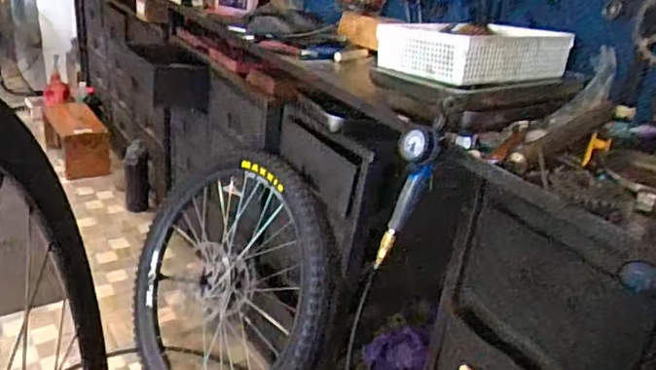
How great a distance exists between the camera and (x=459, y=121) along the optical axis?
984 mm

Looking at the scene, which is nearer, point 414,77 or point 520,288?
point 520,288

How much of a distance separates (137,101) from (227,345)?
124.6 centimetres

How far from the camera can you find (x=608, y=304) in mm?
775

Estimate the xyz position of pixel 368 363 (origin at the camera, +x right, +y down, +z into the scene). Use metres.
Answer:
(0.100, 0.441, 1.410)

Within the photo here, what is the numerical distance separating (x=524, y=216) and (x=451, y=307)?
283 mm

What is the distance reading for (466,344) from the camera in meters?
1.02

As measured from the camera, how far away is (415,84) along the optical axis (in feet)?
3.50

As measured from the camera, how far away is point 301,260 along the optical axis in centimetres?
130.0

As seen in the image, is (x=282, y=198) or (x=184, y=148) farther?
(x=184, y=148)

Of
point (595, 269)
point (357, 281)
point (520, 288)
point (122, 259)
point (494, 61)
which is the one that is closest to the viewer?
point (595, 269)

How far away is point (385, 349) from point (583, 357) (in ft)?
1.97

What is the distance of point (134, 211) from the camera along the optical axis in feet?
7.58

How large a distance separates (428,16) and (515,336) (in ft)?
2.83

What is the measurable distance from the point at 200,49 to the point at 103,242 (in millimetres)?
858

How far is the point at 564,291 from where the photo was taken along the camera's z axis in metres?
0.83

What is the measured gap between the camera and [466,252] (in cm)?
101.9

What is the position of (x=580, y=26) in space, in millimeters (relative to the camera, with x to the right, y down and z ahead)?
(515, -323, 1167)

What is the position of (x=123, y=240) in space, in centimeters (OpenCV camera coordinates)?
(-76.7, 20.9, 214.0)

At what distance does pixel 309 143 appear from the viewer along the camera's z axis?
135.6cm

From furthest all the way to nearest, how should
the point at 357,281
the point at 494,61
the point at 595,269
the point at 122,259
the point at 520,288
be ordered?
the point at 122,259 > the point at 357,281 > the point at 494,61 > the point at 520,288 > the point at 595,269

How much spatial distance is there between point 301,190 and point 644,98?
72.3cm

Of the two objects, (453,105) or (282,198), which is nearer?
(453,105)
